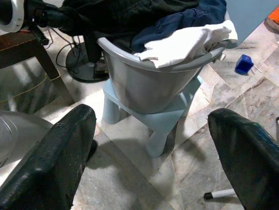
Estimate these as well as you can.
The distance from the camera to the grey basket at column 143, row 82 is 411 millimeters.
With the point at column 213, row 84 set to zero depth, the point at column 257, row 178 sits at -948 millimeters.
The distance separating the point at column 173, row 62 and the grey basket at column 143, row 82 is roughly 112 millimeters.
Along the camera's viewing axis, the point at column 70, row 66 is 989 millimeters out.
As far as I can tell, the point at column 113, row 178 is 770 millimeters from the camera.
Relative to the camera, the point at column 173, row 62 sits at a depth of 314 millimeters.
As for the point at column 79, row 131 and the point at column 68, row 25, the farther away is the point at column 68, row 25.
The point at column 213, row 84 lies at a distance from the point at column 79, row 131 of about 1047 millimeters.
